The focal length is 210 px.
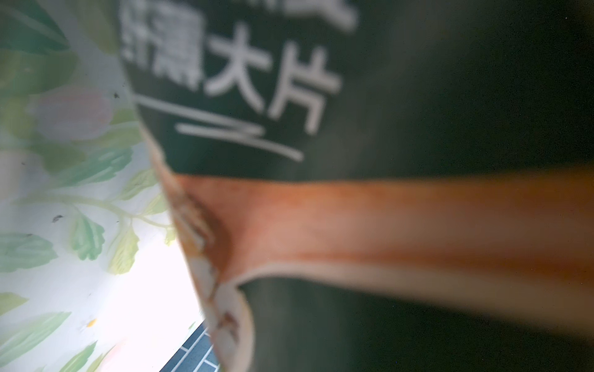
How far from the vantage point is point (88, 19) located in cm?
11.2

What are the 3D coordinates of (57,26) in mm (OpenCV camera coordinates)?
(-120, -77, 103)

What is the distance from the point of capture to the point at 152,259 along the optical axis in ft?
0.812

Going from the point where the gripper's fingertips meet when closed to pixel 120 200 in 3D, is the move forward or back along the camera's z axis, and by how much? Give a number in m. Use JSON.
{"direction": "forward", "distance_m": 0.079}

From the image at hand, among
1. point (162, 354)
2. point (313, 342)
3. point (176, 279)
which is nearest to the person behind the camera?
point (313, 342)

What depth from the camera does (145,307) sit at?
273 millimetres

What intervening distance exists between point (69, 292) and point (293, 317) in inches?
8.22

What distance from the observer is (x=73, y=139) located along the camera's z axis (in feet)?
0.419

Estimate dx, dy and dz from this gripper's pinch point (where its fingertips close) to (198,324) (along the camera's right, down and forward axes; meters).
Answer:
(-0.256, 0.256, 0.428)

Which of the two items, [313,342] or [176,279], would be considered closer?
[313,342]

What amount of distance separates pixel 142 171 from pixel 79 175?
46 millimetres

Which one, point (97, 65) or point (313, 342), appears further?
point (97, 65)

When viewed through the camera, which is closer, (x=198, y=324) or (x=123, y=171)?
(x=123, y=171)

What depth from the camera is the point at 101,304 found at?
19.9 cm

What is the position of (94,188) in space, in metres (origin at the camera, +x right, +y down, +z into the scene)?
(-0.149, -0.003, 0.151)

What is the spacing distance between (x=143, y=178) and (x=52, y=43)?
103 millimetres

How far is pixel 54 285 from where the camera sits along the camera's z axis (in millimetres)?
153

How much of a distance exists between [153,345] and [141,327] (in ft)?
0.289

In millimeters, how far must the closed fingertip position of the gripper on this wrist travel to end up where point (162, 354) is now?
457

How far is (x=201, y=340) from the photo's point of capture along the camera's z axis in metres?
0.571

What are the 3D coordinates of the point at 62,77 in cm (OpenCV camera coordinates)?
(-12.8, -5.8, 11.2)

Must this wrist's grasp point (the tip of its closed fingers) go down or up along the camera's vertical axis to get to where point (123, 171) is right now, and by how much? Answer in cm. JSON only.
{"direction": "up", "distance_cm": 6.7}

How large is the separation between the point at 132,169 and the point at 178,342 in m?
0.433

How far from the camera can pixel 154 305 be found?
0.291 metres

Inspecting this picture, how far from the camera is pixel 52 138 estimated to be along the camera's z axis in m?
0.118

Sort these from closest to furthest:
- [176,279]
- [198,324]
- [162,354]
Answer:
1. [176,279]
2. [162,354]
3. [198,324]

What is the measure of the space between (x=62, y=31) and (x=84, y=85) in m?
0.025
